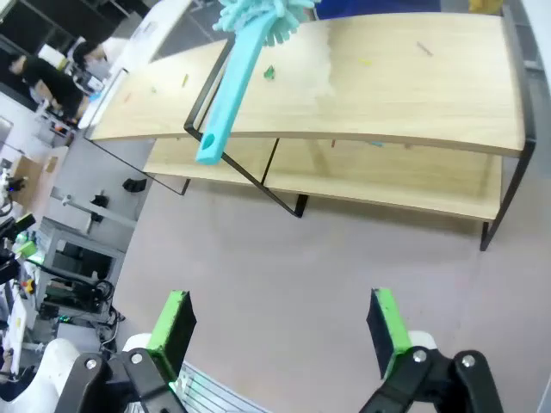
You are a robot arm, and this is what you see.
Which is farther out, the spot at column 306, row 274 or the spot at column 50, row 308? Reply in plain English.
Answer:
From the camera's viewpoint, the farther of the spot at column 306, row 274 and the spot at column 50, row 308 is the spot at column 50, row 308.
Pick the farther one: the spot at column 447, row 172 or the spot at column 523, row 77. Reply in plain English.
Answer:
Depth comparison of the spot at column 447, row 172 and the spot at column 523, row 77: the farther is the spot at column 447, row 172.
hey which is further back, the spot at column 149, row 107 or the spot at column 41, row 120
Reply in plain English.
Answer:
For the spot at column 149, row 107 versus the spot at column 41, row 120, the deeper object is the spot at column 41, row 120.
How far off is the spot at column 157, row 352 from whoever took this picture? Reply in plain English.
Answer:
From where the picture was taken, the spot at column 157, row 352 is about 93 mm away.
Q: distance between the spot at column 157, row 352 and the spot at column 50, row 308? Reply in plain English.
Answer:
The distance from the spot at column 157, row 352 to the spot at column 50, row 308 is 2429 mm.
Please compute the straight-line distance between the spot at column 523, row 77 and the spot at column 447, row 172. Reply in plain English.
Answer:
The estimated distance from the spot at column 447, row 172 to the spot at column 523, row 77 is 215 mm.
